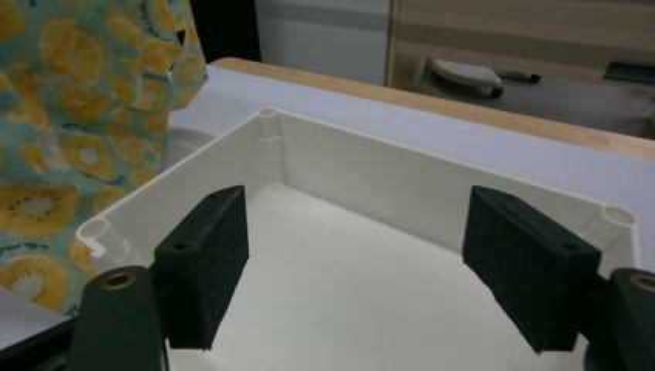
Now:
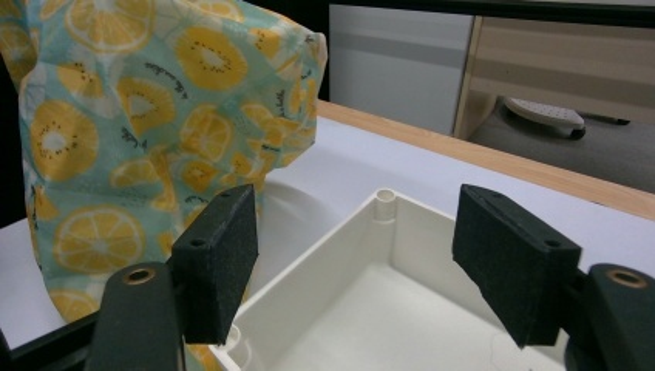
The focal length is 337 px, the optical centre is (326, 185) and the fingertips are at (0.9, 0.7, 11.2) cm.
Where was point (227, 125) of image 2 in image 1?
[96, 45]
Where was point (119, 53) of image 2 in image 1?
out of view
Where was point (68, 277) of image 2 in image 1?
out of view
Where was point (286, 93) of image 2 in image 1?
[148, 5]
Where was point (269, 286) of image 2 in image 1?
[142, 188]
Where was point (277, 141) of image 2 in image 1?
[160, 67]
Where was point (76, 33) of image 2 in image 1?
out of view
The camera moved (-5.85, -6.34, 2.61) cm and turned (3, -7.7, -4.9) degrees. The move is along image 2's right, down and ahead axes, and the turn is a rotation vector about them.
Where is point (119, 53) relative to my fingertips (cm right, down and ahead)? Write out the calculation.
In image 1: out of view, so can't triangulate
Estimated depth ≈ 19.2 cm
Right of the camera = (x - centre x) × depth / focal length = (119 - 326) × 19.2 / 337 = -11.8 cm
Down from the camera = (y - centre y) × depth / focal length = (53 - 185) × 19.2 / 337 = -7.5 cm
Offset = (right, down, depth) - fingertips = (-11.8, -7.5, 19.2) - (0.9, 0.7, 11.2) = (-12.7, -8.2, 8.0) cm
If I closed now, would that point be between the fingertips? no
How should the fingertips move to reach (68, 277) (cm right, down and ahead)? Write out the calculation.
In image 1: out of view, so can't triangulate
Estimated depth ≈ 22.0 cm
Right of the camera ≈ -17.0 cm
Down from the camera ≈ 6.1 cm
Offset = (right, down, depth) - fingertips = (-17.0, 6.1, 22.0) - (0.9, 0.7, 11.2) = (-17.9, 5.4, 10.8) cm
If I closed now, would that point be between the fingertips? no
